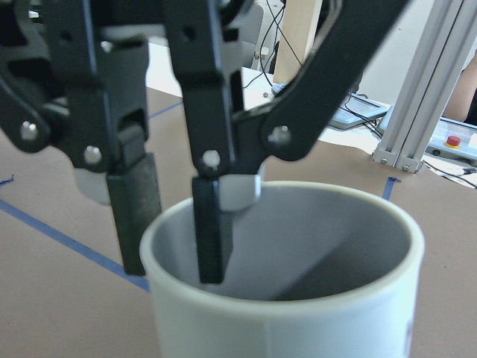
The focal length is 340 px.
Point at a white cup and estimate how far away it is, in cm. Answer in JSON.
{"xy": [320, 283], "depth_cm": 15.5}
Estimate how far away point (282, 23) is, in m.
1.12
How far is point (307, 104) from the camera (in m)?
0.09
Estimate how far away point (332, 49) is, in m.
0.08
